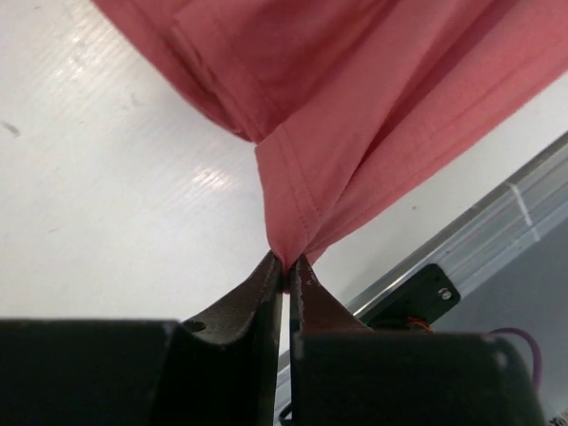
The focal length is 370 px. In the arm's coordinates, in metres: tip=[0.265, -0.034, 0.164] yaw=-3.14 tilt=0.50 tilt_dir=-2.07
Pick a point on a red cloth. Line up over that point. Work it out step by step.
Red cloth: pixel (320, 82)
Where the gripper would land: (246, 151)
Error right in the image ≈ 0.051 m
Error up in the image ≈ 0.052 m
Image right, in the arm's axes = (cos(yaw), sin(yaw)) = (cos(-3.14), sin(-3.14)) = (-1.000, -0.002)
Image up, in the arm's axes = (-sin(yaw), cos(yaw)) = (0.002, -1.000)
Move = error right · image right + error up · image up = 0.051 · (-1.000, -0.002) + 0.052 · (0.002, -1.000) = (-0.051, -0.052) m
Goal = tip + move = (0.265, -0.034) + (-0.051, -0.052) = (0.214, -0.086) m
Distance to move = √((-0.051)² + (-0.052)²) = 0.073 m
Lined up before moving (within 0.02 m)? 0.073 ≥ 0.02, so no
